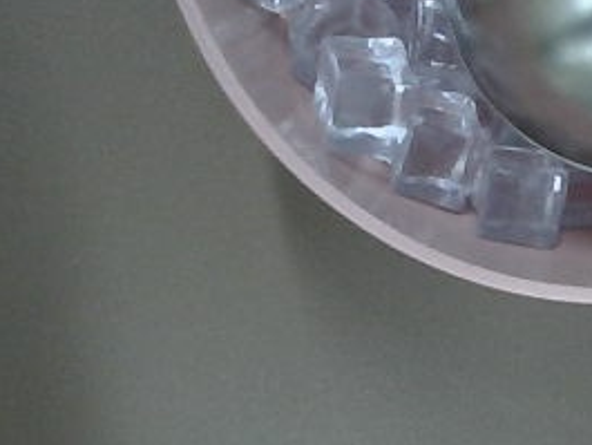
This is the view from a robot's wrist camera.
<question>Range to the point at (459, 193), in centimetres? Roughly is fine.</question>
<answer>It's 25 centimetres away.</answer>
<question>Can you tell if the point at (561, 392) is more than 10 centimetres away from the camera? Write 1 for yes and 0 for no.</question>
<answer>1</answer>
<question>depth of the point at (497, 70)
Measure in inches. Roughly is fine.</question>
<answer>Roughly 9 inches from the viewpoint.</answer>
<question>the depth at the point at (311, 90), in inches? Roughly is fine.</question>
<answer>Its depth is about 10 inches.</answer>
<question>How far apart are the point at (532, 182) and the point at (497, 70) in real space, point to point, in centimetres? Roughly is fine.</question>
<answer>Close to 3 centimetres.</answer>
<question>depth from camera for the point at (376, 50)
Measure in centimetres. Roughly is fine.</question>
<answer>I'd estimate 25 centimetres.</answer>
